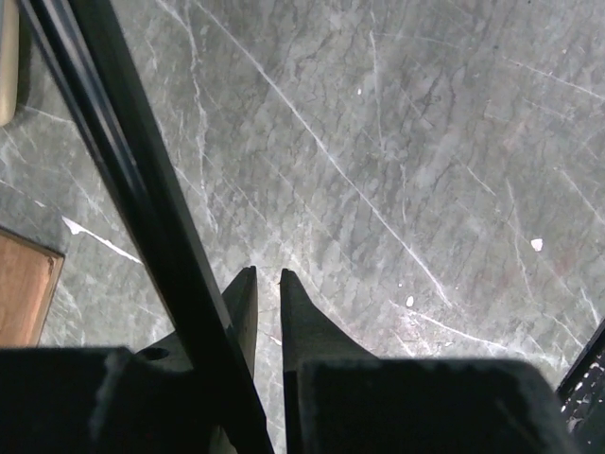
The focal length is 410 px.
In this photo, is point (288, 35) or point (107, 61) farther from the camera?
point (288, 35)

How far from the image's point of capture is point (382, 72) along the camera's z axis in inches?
12.55

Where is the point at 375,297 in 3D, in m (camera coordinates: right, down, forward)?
(0.059, 0.057, 0.334)

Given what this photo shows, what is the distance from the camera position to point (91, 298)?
357 mm

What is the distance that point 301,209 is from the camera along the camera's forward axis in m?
0.334

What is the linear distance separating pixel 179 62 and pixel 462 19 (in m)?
0.224

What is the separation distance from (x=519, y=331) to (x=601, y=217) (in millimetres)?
106

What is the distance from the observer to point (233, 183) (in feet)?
1.104

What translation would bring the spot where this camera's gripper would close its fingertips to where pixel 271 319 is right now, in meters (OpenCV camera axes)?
(-0.015, 0.059, 0.195)

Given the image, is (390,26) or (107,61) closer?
(107,61)

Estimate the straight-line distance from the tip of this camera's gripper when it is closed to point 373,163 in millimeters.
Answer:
201

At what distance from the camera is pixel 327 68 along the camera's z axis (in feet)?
1.056

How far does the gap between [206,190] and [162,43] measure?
126 mm

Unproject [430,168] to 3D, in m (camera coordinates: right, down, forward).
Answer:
(0.100, -0.045, 0.322)

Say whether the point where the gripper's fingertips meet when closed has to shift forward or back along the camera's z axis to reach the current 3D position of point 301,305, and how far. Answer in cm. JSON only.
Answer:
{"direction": "back", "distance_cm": 4.2}

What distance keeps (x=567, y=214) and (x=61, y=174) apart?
41.6 centimetres

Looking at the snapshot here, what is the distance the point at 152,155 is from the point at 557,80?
0.346 metres

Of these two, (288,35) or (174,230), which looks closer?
(174,230)

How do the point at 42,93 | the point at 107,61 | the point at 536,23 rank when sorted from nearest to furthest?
the point at 107,61 < the point at 536,23 < the point at 42,93

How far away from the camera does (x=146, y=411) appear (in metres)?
0.043

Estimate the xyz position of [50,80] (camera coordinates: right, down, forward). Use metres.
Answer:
(-0.217, -0.126, 0.342)

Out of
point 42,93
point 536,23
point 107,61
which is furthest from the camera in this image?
point 42,93

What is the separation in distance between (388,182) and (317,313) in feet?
0.789

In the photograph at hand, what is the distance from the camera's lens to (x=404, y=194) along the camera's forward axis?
0.325 m

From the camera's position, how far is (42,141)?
1.141 feet

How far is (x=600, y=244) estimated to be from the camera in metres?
0.316

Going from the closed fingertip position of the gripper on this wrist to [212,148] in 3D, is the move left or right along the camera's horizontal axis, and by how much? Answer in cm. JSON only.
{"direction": "left", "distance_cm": 6.3}
